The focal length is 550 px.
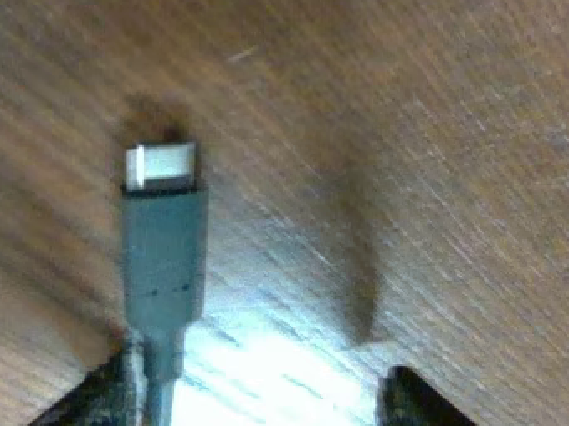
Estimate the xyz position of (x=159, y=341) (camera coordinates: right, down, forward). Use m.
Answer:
(-0.021, 0.021, 0.091)

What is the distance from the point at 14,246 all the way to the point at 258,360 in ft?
0.153

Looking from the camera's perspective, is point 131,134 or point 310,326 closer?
point 131,134

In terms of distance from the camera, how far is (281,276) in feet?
0.307

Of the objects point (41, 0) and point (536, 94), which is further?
point (536, 94)

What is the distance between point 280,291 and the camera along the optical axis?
9.5 cm

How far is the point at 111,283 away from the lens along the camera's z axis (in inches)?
3.48

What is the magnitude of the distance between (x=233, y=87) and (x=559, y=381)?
0.321ft

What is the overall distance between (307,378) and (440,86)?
0.059 metres

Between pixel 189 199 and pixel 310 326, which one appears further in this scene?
pixel 310 326

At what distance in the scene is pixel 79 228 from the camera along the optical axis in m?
0.083

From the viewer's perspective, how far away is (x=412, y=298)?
103mm

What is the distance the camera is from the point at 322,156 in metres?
0.086

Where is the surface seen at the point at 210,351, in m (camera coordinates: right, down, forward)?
(-0.013, 0.025, 0.098)

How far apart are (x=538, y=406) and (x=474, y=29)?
0.088 m

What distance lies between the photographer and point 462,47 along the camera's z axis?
0.083 meters

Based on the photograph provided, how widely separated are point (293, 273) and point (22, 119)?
4.9cm

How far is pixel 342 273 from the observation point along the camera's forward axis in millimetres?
97

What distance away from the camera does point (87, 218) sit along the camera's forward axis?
0.083 metres

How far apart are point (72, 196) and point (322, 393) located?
0.202ft

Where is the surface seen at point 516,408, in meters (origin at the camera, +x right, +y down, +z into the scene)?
(0.052, 0.044, 0.123)
